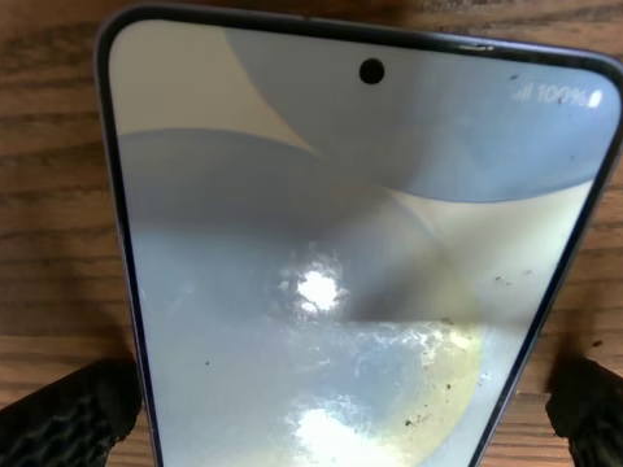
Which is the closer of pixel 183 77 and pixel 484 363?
pixel 183 77

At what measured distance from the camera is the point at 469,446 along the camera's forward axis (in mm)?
99

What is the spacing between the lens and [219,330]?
0.085 metres

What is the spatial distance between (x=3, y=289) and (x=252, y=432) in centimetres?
6.1

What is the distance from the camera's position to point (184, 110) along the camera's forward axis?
66mm

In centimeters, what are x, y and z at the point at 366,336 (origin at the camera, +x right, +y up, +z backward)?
(1.1, -2.0, -8.3)

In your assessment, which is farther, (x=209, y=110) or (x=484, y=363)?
(x=484, y=363)

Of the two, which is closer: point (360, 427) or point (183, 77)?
point (183, 77)

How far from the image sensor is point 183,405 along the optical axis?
0.318 feet

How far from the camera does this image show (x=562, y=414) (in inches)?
3.53

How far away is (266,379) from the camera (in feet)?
0.297

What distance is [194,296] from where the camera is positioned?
8.2cm

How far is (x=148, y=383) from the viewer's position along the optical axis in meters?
0.095

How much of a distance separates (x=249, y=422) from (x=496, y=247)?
0.221 feet

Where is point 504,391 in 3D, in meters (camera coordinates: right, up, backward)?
(0.042, -0.035, -0.090)

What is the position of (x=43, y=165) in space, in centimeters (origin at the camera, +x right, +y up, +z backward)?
(-4.6, 1.2, -7.4)

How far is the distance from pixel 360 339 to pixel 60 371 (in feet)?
0.229

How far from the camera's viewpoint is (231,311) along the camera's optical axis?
3.25 inches

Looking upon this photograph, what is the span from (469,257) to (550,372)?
4.4cm

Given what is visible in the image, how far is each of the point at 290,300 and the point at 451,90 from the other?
0.151ft

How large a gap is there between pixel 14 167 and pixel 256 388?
0.062 m
